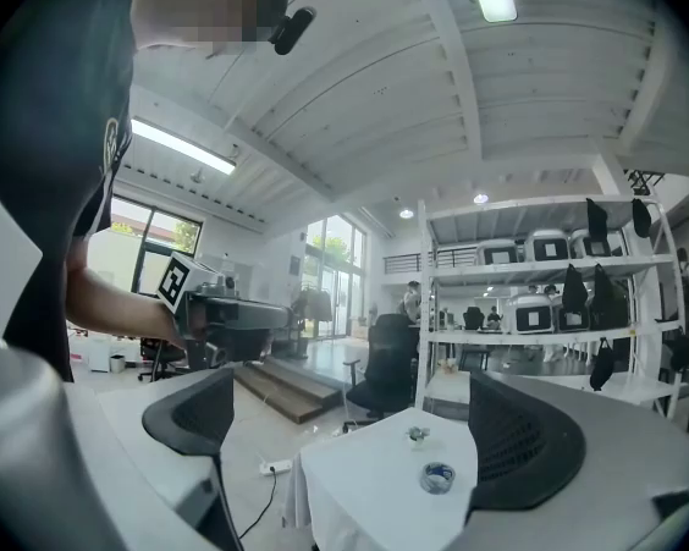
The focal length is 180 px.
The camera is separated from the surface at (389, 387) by 154 cm.
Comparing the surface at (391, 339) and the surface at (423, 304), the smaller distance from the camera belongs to the surface at (423, 304).
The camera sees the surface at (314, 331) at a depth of 449 cm.
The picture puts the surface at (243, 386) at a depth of 206 cm.
